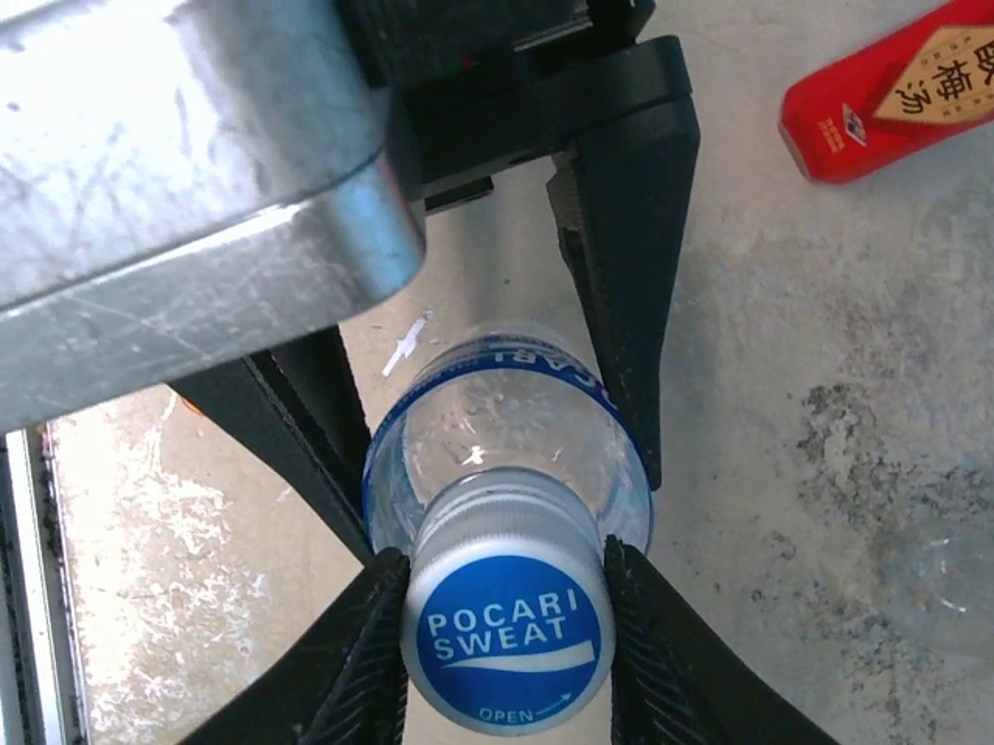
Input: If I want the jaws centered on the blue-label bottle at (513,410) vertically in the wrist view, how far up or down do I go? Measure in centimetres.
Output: up: 1.0 cm
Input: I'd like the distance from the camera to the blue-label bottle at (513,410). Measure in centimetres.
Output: around 12.1 cm
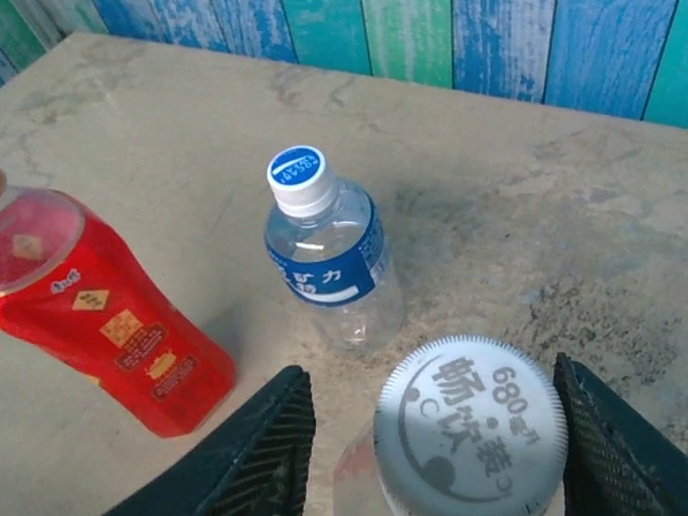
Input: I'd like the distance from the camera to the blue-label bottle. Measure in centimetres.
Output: around 27.3 cm
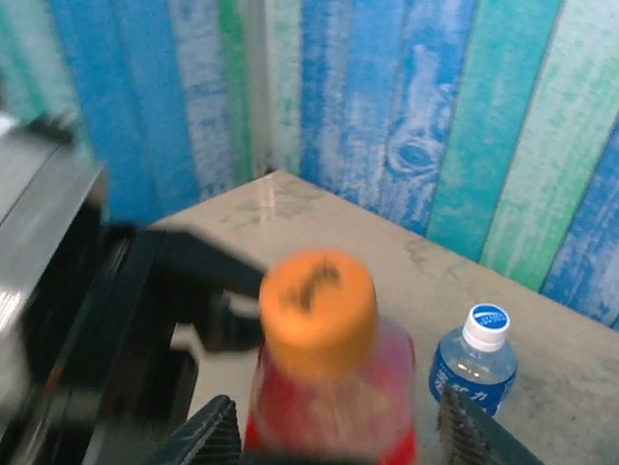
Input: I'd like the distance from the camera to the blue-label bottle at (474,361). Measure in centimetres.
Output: around 32.9 cm
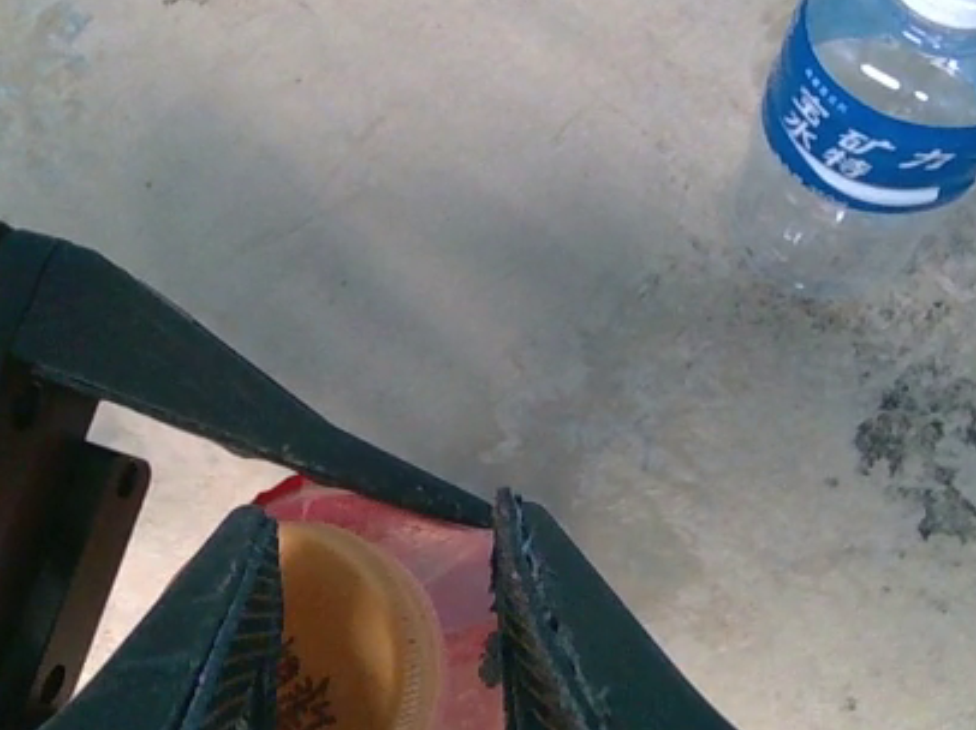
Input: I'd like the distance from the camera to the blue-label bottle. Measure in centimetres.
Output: around 22.3 cm
